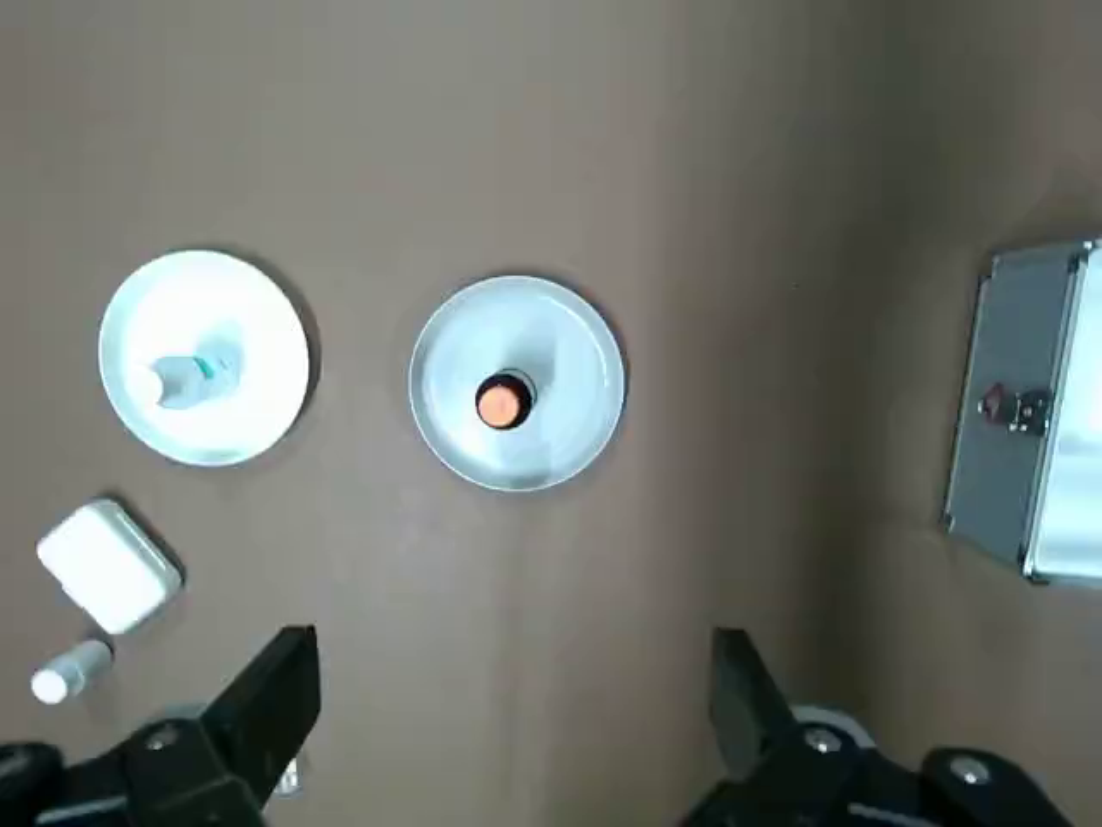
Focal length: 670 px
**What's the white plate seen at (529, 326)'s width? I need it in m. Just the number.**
0.185

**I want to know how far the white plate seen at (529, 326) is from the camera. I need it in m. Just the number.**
0.578

